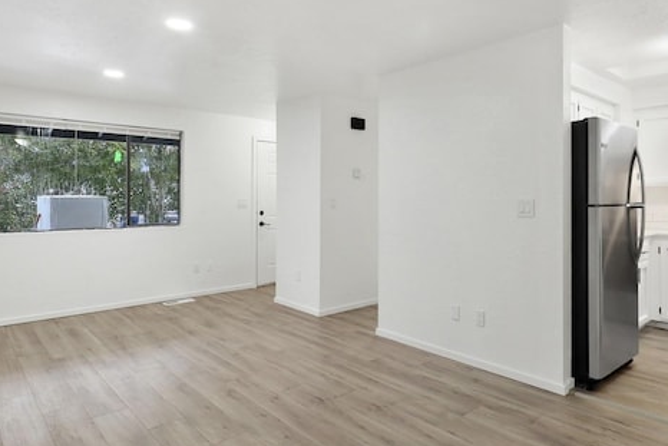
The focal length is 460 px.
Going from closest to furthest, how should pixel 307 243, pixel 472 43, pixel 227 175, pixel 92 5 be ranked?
pixel 92 5, pixel 472 43, pixel 307 243, pixel 227 175

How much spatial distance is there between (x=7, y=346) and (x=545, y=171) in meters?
4.63

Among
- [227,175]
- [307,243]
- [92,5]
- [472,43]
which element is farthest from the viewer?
[227,175]

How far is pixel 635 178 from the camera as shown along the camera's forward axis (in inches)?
129

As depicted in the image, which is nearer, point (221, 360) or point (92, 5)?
point (92, 5)

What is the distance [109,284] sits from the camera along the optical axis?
5.48 metres

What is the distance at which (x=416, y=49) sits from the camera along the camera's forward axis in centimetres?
339

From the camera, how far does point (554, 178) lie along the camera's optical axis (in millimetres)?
2947

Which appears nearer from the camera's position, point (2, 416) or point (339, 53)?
point (2, 416)

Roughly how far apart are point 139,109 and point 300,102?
6.52 ft

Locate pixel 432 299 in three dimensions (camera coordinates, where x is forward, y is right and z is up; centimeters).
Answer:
(379, 82, -62)

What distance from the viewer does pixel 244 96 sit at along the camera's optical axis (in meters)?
5.14

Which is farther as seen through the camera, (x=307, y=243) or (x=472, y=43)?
(x=307, y=243)

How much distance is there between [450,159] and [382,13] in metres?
1.31

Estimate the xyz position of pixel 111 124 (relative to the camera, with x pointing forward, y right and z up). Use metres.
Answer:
(5.42, -2.58, 1.16)

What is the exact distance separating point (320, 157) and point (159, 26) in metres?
2.29

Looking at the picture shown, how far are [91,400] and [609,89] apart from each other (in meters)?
4.91

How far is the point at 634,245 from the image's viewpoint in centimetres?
328

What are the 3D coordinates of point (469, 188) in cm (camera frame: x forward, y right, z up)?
(346, 104, 27)

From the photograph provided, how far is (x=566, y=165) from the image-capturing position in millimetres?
2966

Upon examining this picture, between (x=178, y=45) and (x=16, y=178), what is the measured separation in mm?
2814

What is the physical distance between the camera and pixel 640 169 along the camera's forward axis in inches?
131

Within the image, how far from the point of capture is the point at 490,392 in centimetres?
303
